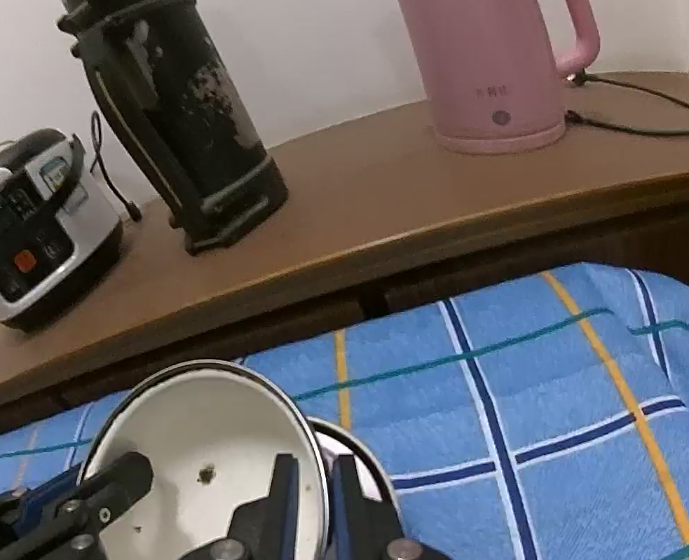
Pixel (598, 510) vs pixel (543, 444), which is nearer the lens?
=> pixel (598, 510)
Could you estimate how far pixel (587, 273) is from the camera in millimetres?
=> 282
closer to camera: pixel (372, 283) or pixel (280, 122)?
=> pixel (372, 283)
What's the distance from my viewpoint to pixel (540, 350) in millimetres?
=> 239
